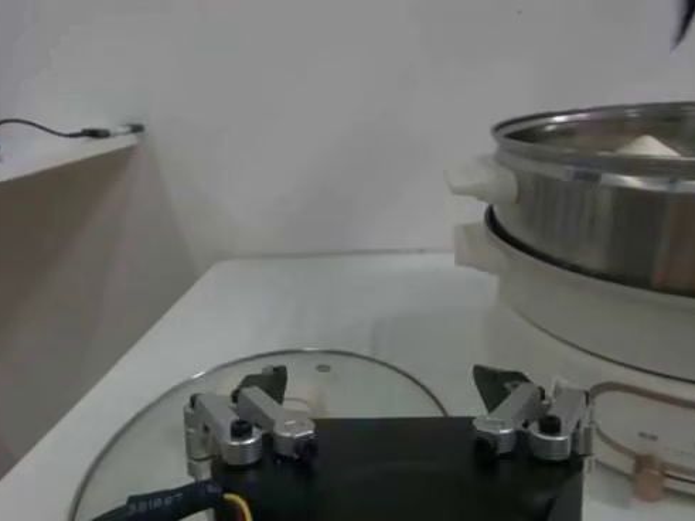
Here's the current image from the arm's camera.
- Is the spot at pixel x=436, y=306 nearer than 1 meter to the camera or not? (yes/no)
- yes
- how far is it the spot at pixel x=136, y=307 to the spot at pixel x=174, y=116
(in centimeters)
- 34.2 centimeters
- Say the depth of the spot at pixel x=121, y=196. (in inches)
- 29.6 inches
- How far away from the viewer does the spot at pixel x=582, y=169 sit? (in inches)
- 10.3 inches
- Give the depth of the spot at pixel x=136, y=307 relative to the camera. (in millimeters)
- 823 millimeters
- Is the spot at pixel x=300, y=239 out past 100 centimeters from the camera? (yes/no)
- no
